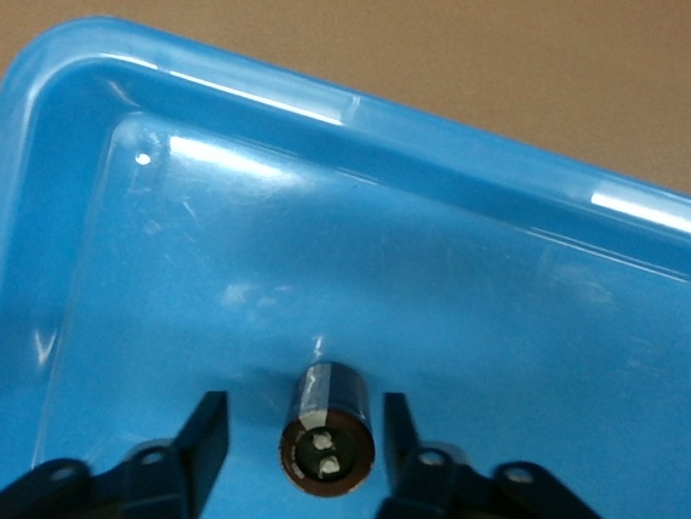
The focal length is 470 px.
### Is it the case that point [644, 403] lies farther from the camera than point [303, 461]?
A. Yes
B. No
A

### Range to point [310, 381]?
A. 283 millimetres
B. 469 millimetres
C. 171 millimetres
C

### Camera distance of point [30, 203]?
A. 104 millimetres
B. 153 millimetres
B

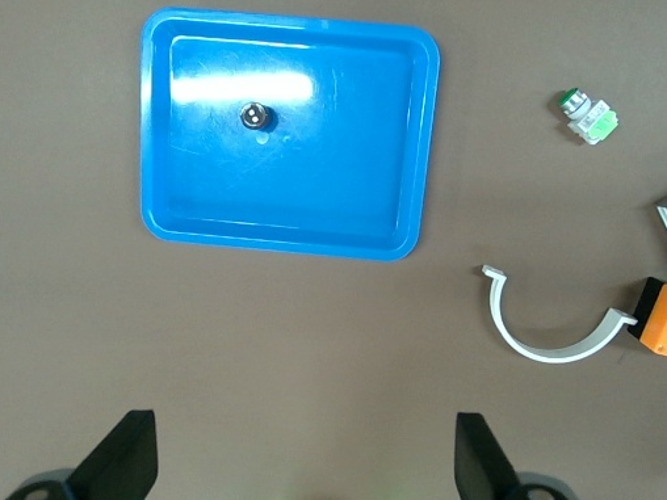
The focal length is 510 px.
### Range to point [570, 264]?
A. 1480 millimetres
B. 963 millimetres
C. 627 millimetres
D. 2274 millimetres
C

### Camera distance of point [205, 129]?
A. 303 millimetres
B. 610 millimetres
B

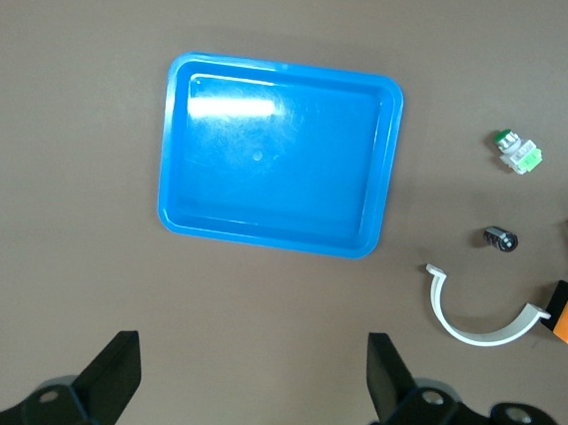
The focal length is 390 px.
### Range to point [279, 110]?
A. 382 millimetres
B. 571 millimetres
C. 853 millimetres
B

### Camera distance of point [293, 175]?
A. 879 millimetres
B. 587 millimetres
B

